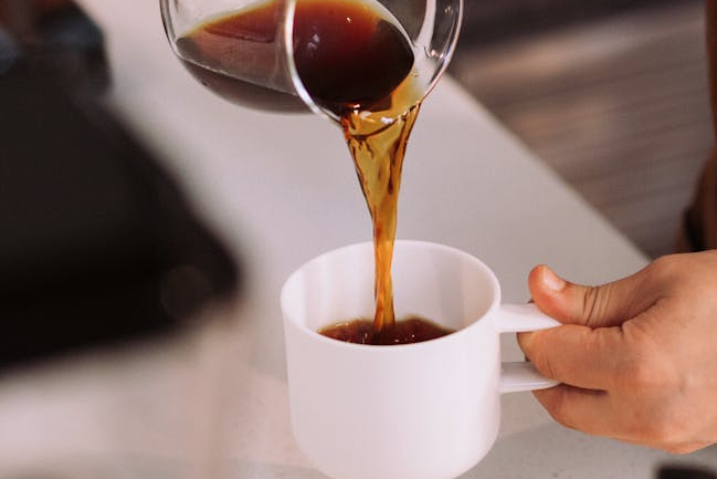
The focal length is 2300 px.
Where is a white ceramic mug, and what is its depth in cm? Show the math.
Position in the image: (400, 382)
Edges: (301, 449), (499, 287)
Size in the image = √((499 − 301)² + (449 − 287)²) = 256 px
Actual size ≈ 9.7 cm
Distance = focal length × actual size / size in the image = 2300 × 9.7 / 256 = 87.1 cm
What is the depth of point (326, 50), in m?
0.903
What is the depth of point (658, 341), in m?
0.884
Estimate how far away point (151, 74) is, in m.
1.202
